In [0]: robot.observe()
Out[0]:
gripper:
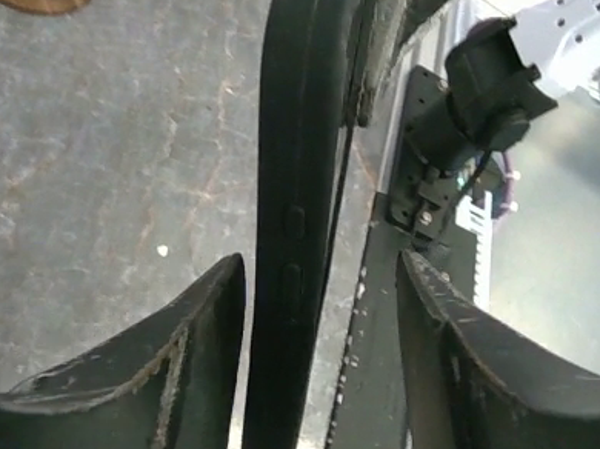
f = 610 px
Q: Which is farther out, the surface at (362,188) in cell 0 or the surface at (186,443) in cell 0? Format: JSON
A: {"answer": "surface at (362,188) in cell 0"}
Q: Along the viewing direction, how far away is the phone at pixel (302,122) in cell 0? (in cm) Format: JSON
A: {"answer_cm": 8.5}
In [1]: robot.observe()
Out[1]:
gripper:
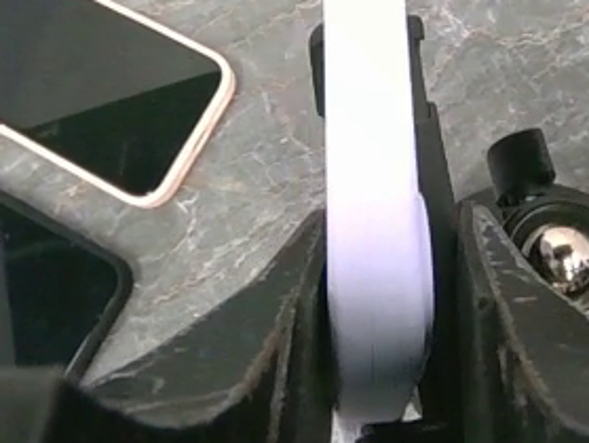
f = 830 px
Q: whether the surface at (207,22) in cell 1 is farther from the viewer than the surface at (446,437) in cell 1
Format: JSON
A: {"answer": true}
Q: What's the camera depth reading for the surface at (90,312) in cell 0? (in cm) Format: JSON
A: {"answer_cm": 38.0}
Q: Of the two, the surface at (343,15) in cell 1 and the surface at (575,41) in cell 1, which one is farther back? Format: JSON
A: {"answer": "surface at (575,41) in cell 1"}
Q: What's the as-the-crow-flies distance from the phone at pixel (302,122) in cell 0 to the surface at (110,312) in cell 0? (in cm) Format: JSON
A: {"answer_cm": 33.0}
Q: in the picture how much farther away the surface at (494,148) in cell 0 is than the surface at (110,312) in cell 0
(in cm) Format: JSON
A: {"answer_cm": 10.7}
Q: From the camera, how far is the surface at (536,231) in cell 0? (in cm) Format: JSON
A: {"answer_cm": 61.3}
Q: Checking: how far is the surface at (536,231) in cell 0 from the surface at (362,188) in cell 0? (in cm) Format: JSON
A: {"answer_cm": 21.2}
